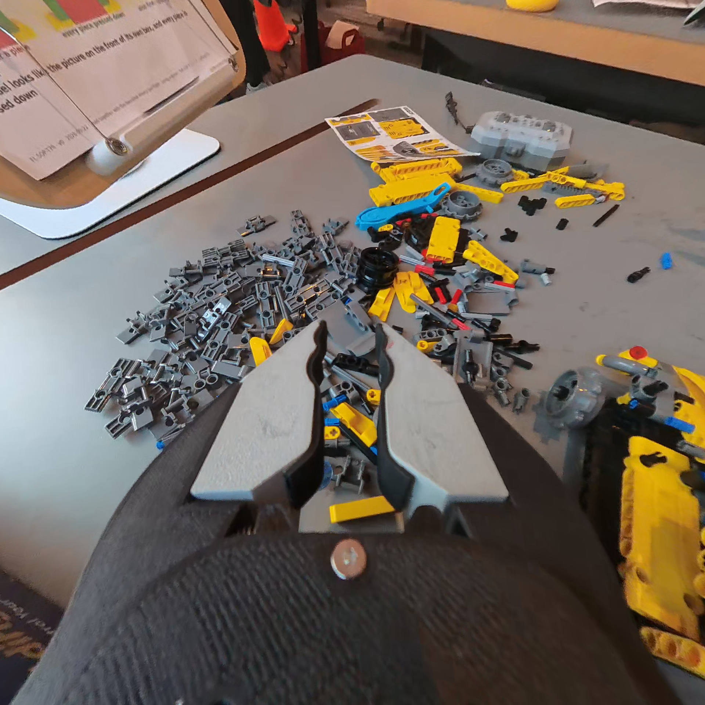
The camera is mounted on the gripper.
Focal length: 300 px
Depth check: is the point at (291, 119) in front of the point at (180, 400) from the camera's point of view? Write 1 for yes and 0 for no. 0
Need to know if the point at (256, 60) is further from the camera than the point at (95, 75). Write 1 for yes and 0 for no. 1
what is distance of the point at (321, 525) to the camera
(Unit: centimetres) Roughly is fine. 16 centimeters
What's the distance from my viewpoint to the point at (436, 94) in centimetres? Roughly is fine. 46 centimeters
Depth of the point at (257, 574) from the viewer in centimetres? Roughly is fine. 5 centimeters
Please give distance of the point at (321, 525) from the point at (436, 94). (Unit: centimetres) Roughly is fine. 60 centimeters
